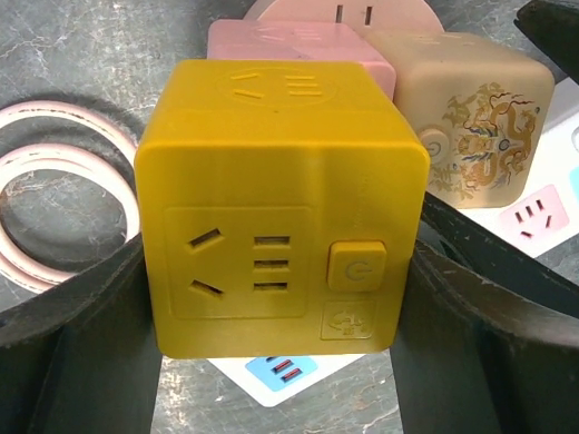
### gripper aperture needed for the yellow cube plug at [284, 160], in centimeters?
roughly 5.7 centimeters

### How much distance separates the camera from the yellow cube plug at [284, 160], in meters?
It's about 0.094 meters away.

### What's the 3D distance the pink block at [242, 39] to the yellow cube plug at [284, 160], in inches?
Somewhere around 3.7 inches.

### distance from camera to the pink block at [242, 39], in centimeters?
That's 17.4 centimeters.

